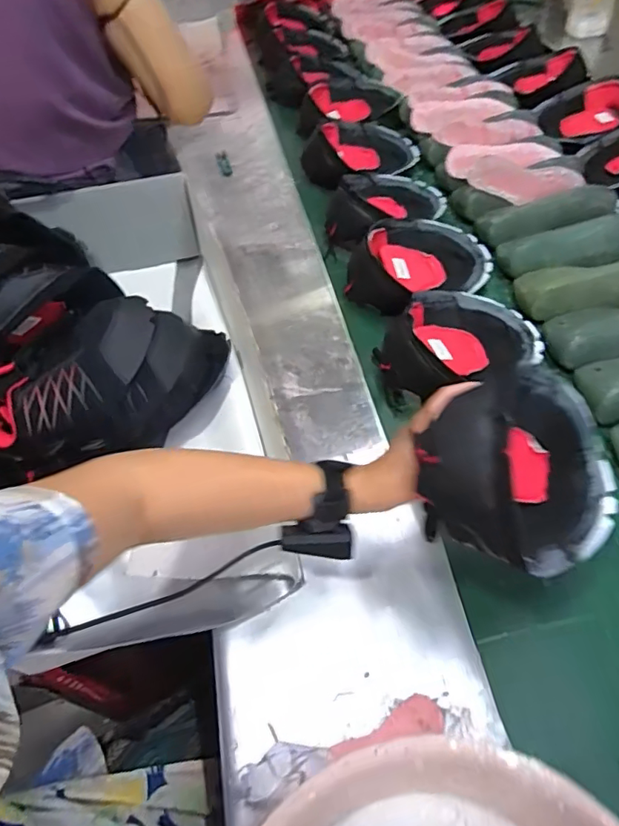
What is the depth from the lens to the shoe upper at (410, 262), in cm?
85.6
